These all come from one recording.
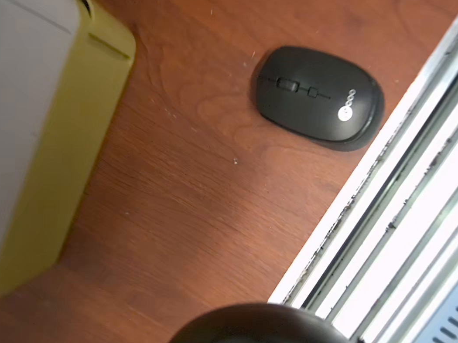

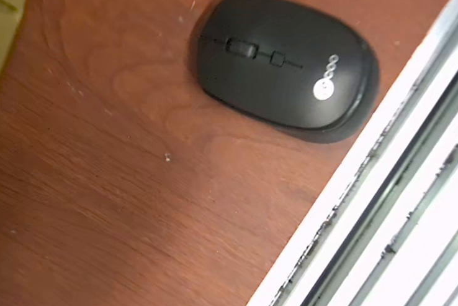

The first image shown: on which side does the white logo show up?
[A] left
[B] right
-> B
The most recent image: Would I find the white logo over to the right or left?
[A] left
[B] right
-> B
